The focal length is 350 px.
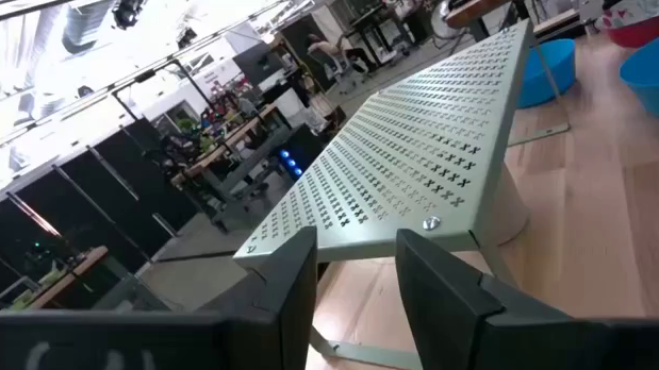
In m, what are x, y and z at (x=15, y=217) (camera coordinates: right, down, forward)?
(-3.099, 0.321, 3.380)

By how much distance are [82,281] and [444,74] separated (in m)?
2.632

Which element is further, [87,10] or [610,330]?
[87,10]

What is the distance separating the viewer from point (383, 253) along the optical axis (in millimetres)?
193

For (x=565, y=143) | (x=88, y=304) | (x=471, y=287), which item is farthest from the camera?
(x=88, y=304)

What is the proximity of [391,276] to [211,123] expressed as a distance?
365.5 cm

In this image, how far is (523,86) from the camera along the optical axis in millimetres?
474

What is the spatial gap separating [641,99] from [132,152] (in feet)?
15.779

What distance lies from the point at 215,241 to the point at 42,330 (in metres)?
3.991

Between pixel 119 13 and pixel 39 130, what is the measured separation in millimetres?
1501

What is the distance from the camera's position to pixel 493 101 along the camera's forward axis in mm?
250

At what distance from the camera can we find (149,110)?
387.6 centimetres

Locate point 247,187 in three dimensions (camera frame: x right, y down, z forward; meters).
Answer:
(-0.903, 0.030, 3.808)

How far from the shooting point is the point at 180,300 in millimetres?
3002

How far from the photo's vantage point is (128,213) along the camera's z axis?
4.128 metres

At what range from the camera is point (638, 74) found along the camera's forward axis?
0.367m

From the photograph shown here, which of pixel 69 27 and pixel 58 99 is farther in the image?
pixel 58 99

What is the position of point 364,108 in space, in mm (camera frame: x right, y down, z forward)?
(48, -105, 474)

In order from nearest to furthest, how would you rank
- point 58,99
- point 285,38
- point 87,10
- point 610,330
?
point 610,330 < point 87,10 < point 58,99 < point 285,38

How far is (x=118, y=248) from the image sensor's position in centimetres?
396.6

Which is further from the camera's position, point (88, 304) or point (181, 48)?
point (181, 48)

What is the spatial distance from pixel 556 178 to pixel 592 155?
0.131 ft

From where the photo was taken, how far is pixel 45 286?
82.91 inches
